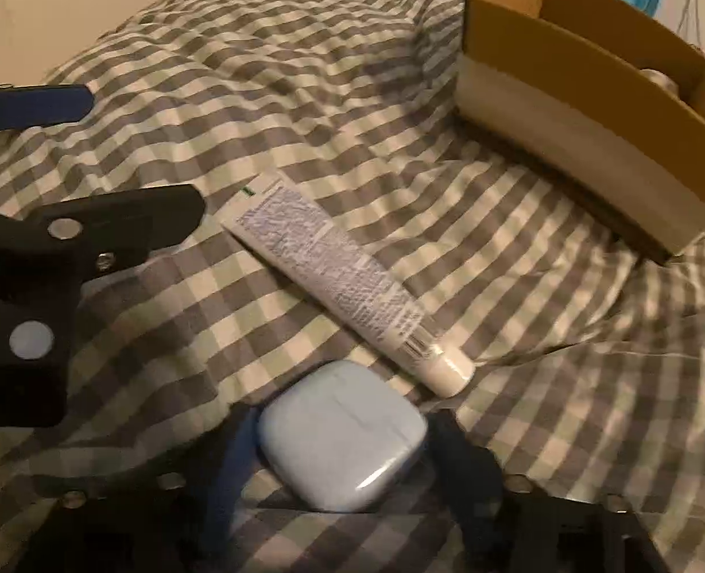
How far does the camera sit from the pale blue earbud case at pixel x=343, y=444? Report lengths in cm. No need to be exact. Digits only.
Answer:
10
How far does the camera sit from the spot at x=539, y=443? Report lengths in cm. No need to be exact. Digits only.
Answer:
10
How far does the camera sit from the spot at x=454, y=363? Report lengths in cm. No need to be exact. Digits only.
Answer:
13
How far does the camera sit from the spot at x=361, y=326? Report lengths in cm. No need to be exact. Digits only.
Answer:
13
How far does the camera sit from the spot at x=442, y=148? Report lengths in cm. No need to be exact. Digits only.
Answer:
21
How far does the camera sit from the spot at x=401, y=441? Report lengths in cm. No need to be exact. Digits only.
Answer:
10
